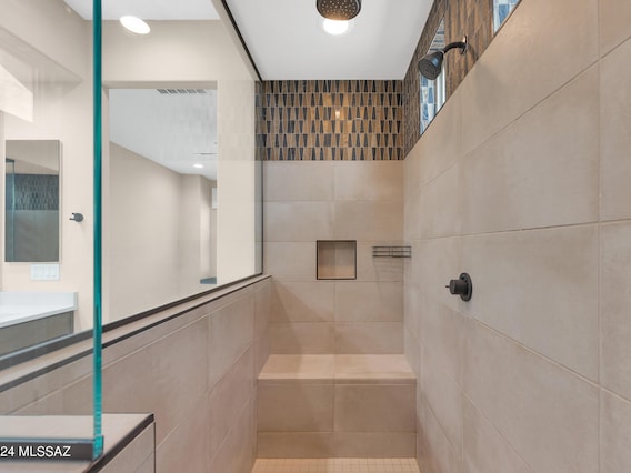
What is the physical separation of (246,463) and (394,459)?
0.93 meters

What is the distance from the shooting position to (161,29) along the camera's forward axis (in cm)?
113

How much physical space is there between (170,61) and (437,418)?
6.37 feet

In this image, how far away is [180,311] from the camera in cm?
104

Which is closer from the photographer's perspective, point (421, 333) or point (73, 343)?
point (73, 343)

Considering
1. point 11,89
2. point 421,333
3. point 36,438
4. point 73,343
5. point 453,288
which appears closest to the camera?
point 36,438

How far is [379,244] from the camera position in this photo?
2.42 m

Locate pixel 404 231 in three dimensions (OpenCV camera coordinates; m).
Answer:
(0.68, -0.04, 2.35)

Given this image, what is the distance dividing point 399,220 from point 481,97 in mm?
1430

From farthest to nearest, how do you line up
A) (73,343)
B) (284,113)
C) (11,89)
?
(284,113) → (73,343) → (11,89)

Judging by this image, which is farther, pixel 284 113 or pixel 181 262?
pixel 284 113

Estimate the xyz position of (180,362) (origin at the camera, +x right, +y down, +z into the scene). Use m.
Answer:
(-0.42, 0.39, 1.00)

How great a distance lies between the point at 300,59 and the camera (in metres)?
2.16

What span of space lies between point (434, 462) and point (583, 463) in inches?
47.6

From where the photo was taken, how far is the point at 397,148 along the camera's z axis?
7.98 feet

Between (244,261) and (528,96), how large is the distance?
1.69 metres

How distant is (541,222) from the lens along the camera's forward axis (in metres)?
0.71

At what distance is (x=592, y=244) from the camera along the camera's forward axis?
1.85 ft

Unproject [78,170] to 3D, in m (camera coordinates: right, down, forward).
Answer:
(-0.40, -0.11, 0.55)

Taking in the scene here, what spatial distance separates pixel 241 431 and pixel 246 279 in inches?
32.7

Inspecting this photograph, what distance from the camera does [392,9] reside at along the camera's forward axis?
5.47 feet

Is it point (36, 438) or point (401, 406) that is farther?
point (401, 406)

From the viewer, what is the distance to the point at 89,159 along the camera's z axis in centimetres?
50
